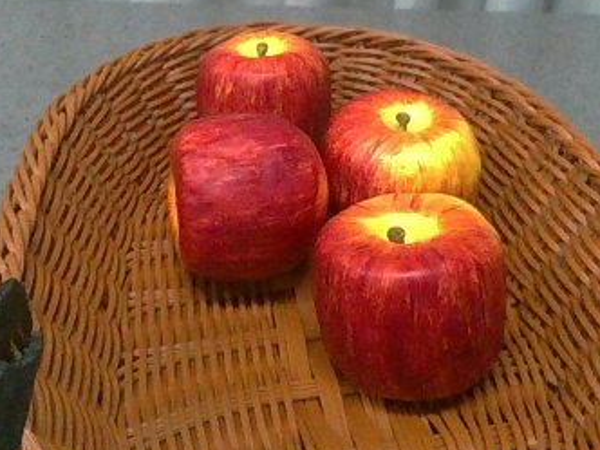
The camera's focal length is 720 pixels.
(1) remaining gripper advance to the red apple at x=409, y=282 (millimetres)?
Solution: 97
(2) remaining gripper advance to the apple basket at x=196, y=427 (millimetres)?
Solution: 85
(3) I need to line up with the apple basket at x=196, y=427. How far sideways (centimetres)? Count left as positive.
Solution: +2.9
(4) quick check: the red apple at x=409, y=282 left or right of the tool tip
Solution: right
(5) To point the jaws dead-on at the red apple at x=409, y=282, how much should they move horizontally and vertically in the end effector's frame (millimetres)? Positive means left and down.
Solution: (-40, +85)
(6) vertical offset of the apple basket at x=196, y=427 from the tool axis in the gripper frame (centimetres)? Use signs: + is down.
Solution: +13.9
